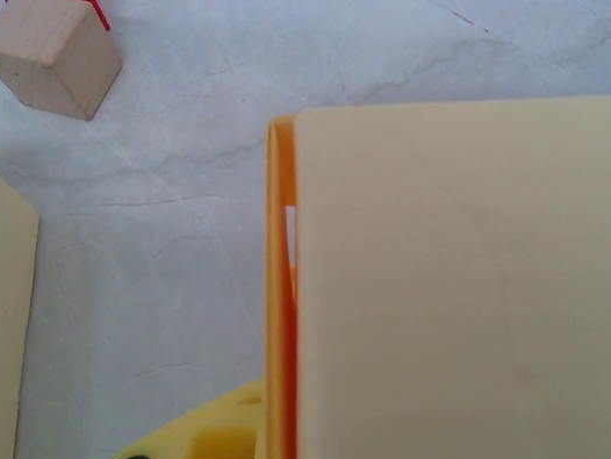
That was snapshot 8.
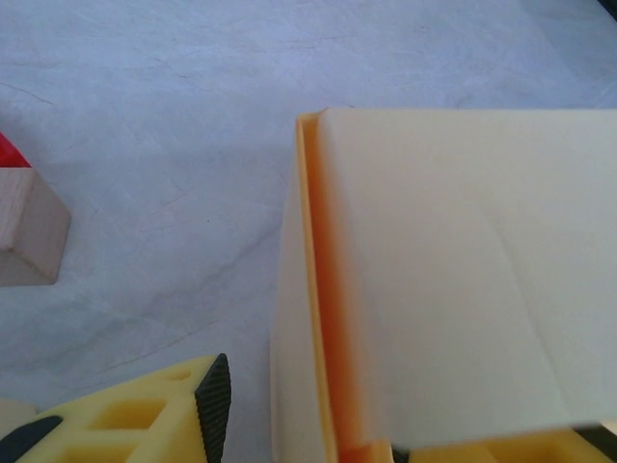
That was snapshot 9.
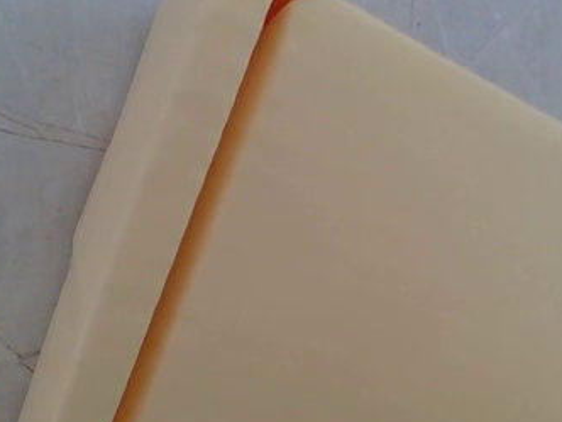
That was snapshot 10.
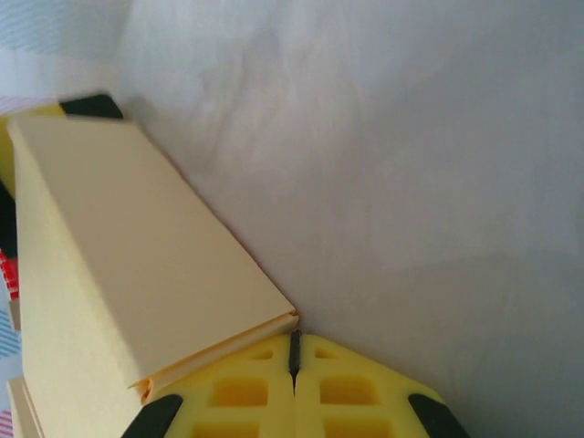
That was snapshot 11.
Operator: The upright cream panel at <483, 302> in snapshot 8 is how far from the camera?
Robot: 41 mm.
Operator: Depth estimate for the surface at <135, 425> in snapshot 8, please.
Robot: 129 mm.
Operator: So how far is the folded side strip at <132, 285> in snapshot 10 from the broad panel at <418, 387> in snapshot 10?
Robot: 39 mm.
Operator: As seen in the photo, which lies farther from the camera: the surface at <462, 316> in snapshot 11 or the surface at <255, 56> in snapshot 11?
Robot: The surface at <255, 56> in snapshot 11.
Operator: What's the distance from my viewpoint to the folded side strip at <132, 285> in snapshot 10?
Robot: 71 mm.
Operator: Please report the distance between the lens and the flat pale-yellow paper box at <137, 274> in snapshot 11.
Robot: 85 mm.
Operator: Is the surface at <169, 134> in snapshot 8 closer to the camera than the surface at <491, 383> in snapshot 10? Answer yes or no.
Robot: No.
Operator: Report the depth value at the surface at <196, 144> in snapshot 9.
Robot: 173 mm.
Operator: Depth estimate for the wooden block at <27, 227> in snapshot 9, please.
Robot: 118 mm.
